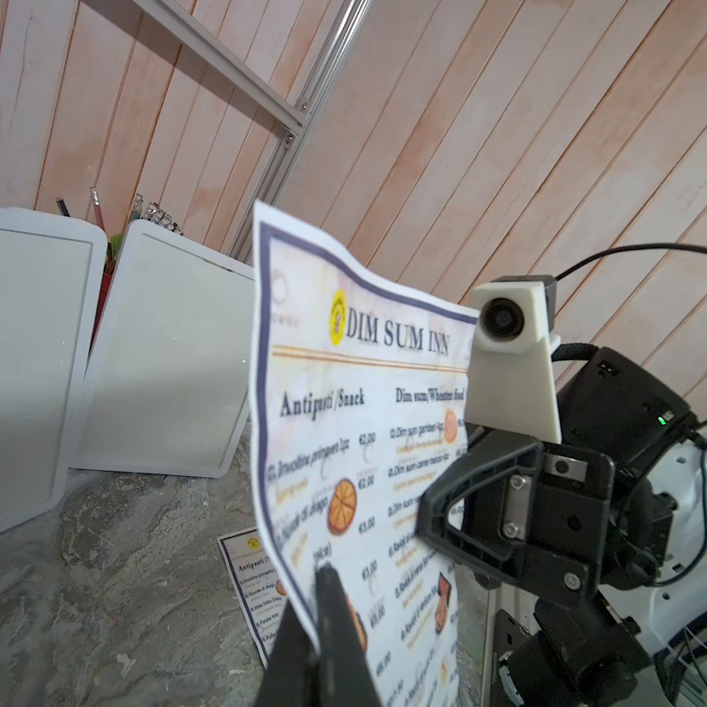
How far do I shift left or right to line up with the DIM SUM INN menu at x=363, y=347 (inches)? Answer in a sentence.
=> Measured sideways from the fingers, the position of the DIM SUM INN menu at x=363, y=347 is 0.5 inches to the right.
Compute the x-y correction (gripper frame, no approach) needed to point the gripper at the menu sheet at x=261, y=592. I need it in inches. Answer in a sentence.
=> Aiming the tool tip at the menu sheet at x=261, y=592 without moving forward requires 2.0 inches to the left and 9.9 inches down.
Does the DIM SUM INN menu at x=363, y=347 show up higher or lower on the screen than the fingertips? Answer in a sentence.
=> The DIM SUM INN menu at x=363, y=347 is higher in the image.
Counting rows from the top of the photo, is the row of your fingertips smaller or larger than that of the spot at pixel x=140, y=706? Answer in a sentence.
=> The row number is smaller for the fingertips.
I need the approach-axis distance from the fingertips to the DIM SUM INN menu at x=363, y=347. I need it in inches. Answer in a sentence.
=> Ignoring sideways offset, the DIM SUM INN menu at x=363, y=347 is ahead of the fingertips along the tool axis by 1.4 inches.
